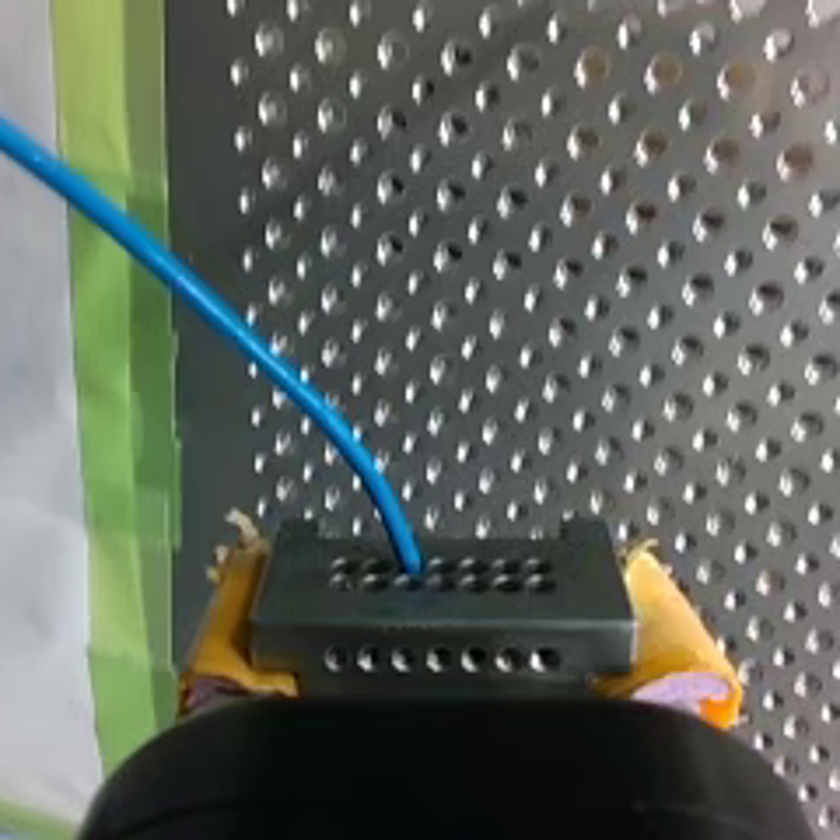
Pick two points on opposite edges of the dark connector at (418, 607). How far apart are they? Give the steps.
Physical span ≈ 4.1 cm
Edge pixels: (253, 607), (628, 607)
Apparent span = 628 - 253 = 375 px
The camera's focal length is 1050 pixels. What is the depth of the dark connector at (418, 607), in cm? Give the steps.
Distance = focal length · physical span / apparent span = 1050 · 4.1 / 375 = 11.5 cm
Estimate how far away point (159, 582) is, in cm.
44.8
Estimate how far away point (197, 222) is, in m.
0.362
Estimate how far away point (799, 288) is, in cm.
31.6
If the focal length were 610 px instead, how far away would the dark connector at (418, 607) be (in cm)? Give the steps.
Distance = focal length · physical span / apparent span = 610 · 4.1 / 375 = 6.7 cm
